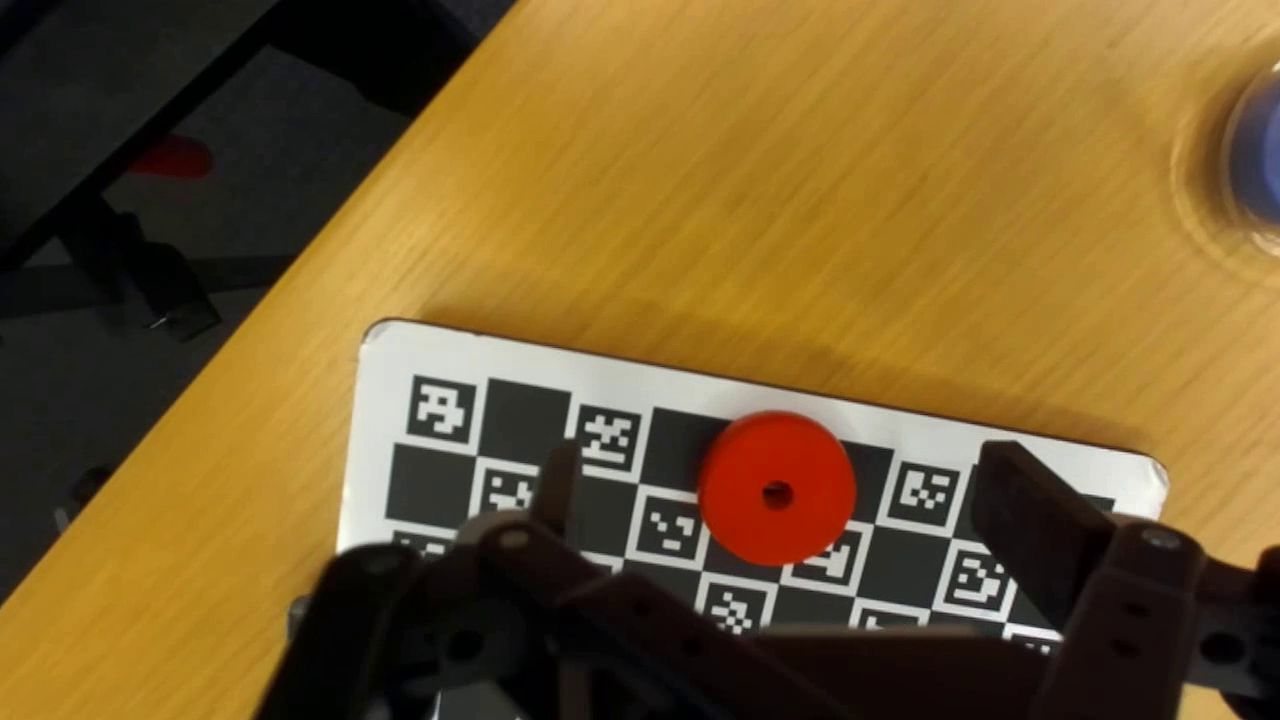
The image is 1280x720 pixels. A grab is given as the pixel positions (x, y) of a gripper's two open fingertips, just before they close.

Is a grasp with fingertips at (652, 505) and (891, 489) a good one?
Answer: Yes

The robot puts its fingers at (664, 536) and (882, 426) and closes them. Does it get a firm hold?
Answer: Yes

